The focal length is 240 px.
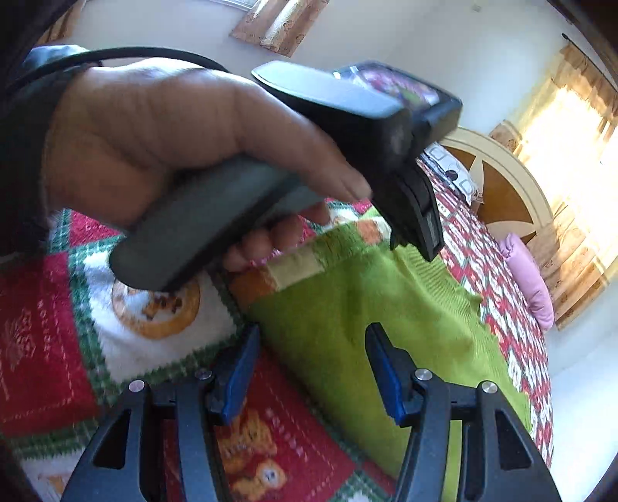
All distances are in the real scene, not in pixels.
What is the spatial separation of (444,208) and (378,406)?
28.33 inches

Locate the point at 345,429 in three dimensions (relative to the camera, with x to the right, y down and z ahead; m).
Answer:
(0.018, 0.087, 0.105)

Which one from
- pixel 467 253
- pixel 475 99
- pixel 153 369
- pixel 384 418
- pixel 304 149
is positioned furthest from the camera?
pixel 475 99

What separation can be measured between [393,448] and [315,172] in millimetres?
138

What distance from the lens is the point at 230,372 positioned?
0.08 m

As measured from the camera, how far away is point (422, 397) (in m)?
0.07

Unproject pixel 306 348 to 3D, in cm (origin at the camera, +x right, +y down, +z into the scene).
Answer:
(-0.3, 4.0, 11.2)

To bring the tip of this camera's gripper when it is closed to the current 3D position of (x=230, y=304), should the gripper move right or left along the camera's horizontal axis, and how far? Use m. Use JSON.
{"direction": "left", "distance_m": 0.045}

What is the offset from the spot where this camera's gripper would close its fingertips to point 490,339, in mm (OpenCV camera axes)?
(272, 75, 147)

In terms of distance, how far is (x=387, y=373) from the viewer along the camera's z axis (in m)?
0.08

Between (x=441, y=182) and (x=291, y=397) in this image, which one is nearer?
(x=291, y=397)

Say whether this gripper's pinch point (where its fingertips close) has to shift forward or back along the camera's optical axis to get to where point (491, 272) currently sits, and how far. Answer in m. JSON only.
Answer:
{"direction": "forward", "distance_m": 0.434}

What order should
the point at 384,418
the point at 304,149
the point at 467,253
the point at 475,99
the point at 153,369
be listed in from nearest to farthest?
1. the point at 304,149
2. the point at 153,369
3. the point at 384,418
4. the point at 467,253
5. the point at 475,99

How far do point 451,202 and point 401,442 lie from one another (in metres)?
0.95

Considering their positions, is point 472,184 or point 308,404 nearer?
point 308,404

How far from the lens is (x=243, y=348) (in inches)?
3.65

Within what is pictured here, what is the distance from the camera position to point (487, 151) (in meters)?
1.15

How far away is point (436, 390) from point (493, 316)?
0.45 metres

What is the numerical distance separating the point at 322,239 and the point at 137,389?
0.427ft

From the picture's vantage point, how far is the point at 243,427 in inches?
3.39

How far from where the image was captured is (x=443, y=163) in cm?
115.2

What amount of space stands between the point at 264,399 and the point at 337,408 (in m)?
0.04

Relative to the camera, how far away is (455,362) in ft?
0.54

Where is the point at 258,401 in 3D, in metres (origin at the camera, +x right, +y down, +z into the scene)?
(-0.025, 0.064, 0.098)

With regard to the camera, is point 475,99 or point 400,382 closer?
point 400,382

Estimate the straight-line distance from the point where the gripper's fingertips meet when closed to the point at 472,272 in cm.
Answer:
45.2

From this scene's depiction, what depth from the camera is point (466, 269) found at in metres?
0.41
